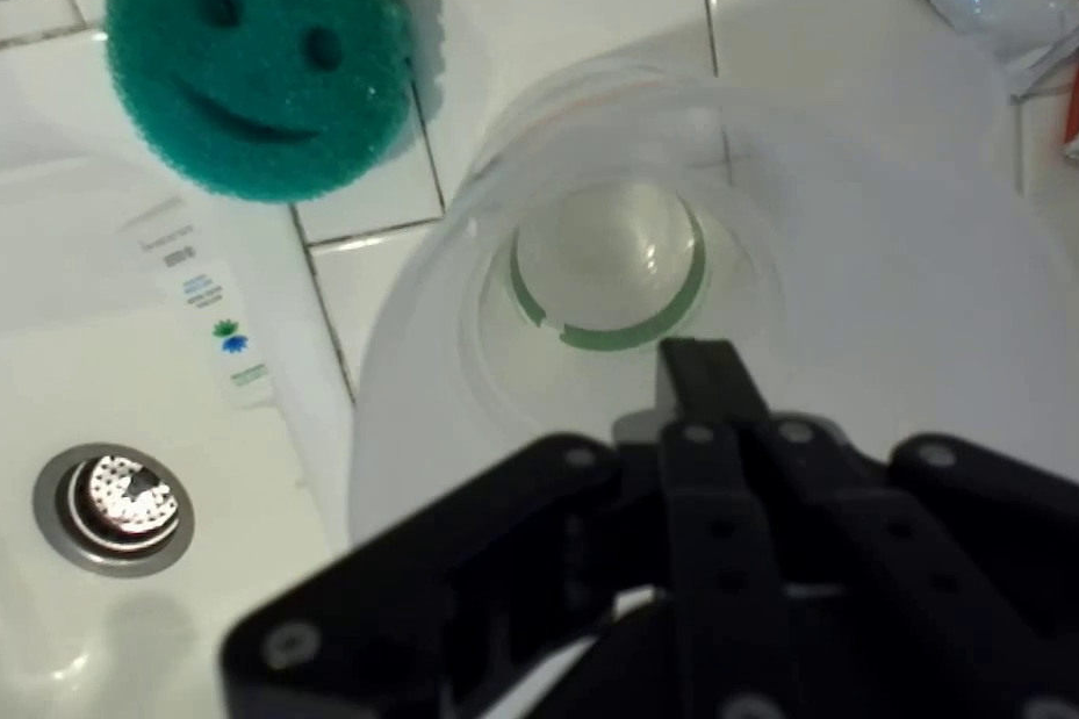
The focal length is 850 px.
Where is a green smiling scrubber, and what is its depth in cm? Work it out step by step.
Position in the image: (259, 31)
Opposite edges: (107, 45), (410, 45)
Span in pixels = 410 - 107 = 303 px
Physical span: about 9.4 cm
Depth = focal length * physical span / span in pixels = 850 * 9.4 / 303 = 26.4 cm
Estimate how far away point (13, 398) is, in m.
0.567
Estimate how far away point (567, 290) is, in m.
0.330
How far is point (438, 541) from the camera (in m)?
0.101
